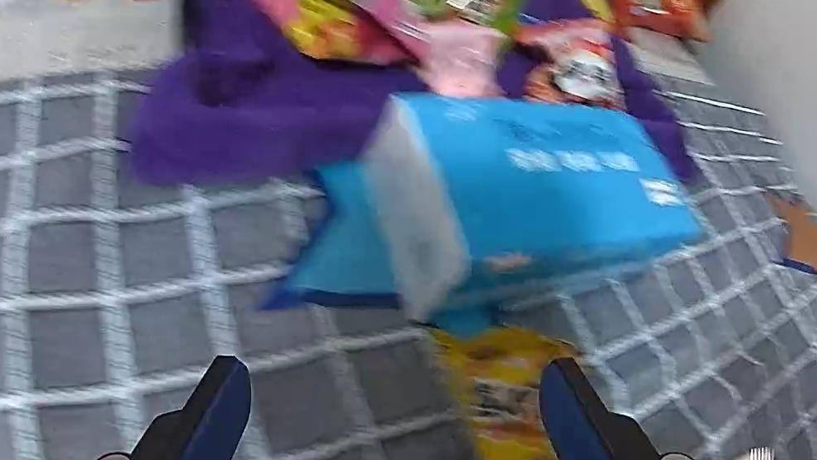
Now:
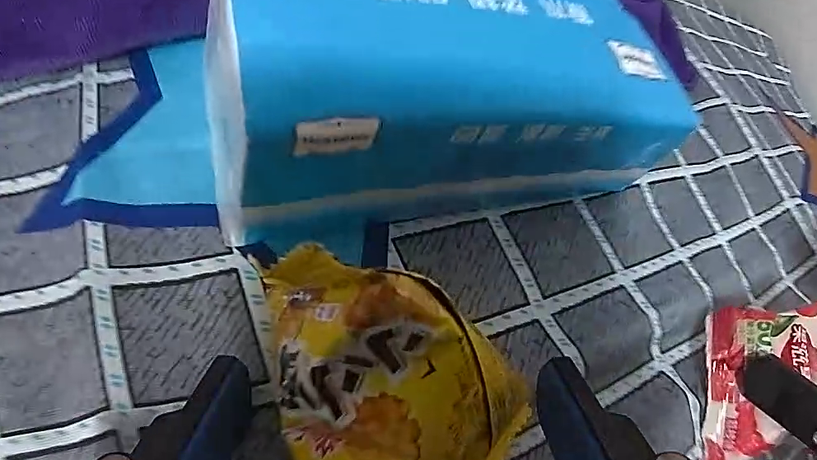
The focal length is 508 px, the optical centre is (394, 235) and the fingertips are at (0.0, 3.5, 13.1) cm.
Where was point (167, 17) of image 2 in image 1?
[336, 146]
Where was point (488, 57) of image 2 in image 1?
[581, 209]
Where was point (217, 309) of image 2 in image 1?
[413, 363]
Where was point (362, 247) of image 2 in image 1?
[490, 320]
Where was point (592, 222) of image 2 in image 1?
[628, 296]
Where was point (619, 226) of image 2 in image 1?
[644, 298]
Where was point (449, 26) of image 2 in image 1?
[557, 187]
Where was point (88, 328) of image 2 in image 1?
[332, 379]
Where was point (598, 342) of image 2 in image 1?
[633, 377]
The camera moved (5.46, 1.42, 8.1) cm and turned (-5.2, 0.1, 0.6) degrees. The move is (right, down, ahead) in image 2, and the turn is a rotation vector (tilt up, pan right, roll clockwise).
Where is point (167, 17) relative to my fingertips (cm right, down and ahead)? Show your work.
In image 1: (336, 146)
Lens distortion: too large to triangulate
Depth by eye ~ 15.3 cm
Right of the camera ~ -7.9 cm
Down from the camera ~ -7.6 cm
Offset = (right, down, depth) - fingertips = (-7.9, -7.6, 15.3) - (0.0, 3.5, 13.1) = (-7.9, -11.1, 2.2) cm
Between the fingers? no
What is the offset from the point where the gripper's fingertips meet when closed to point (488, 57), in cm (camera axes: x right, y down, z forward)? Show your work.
In image 1: (581, 209)
Lens distortion: too large to triangulate
Depth by eye ~ 12.4 cm
Right of the camera ~ 2.4 cm
Down from the camera ~ -4.6 cm
Offset = (right, down, depth) - fingertips = (2.4, -4.6, 12.4) - (0.0, 3.5, 13.1) = (2.4, -8.1, -0.7) cm
Between the fingers? no
